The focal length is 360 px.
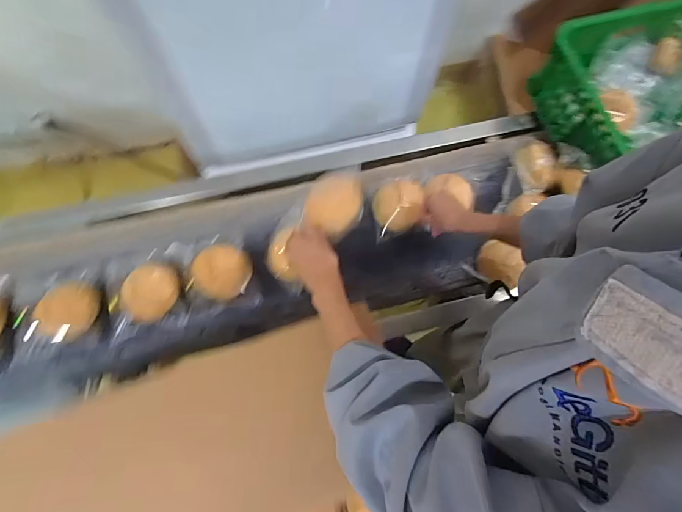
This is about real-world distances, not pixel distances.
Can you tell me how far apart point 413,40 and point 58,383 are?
1057 mm

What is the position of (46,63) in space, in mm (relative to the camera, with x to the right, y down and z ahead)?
(-1001, -654, 1216)

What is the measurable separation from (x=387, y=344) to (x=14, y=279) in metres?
0.70

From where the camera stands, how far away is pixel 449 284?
703 millimetres

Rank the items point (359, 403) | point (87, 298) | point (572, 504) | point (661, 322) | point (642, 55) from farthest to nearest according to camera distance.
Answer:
1. point (642, 55)
2. point (87, 298)
3. point (359, 403)
4. point (572, 504)
5. point (661, 322)

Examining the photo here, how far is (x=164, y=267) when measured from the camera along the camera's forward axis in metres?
0.65

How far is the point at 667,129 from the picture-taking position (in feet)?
2.48

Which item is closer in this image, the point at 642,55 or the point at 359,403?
the point at 359,403

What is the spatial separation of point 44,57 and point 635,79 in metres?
1.70

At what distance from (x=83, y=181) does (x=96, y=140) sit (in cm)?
21.4

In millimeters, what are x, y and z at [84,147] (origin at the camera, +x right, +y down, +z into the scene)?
(-1118, -473, 1558)

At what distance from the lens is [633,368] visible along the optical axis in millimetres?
116

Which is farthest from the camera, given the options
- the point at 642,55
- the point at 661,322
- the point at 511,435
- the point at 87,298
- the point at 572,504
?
the point at 642,55

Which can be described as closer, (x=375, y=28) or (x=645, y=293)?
(x=645, y=293)

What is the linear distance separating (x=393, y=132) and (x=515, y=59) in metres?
1.08

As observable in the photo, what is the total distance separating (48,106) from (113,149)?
0.913 ft

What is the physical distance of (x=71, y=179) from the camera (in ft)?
4.66

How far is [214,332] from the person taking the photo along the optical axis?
0.72 meters

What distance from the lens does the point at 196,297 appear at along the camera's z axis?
0.66 m

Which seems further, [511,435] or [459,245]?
[459,245]

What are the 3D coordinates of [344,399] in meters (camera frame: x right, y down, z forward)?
(0.003, 0.143, 0.357)

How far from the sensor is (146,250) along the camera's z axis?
2.278 feet

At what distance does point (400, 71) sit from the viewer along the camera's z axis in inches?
38.18
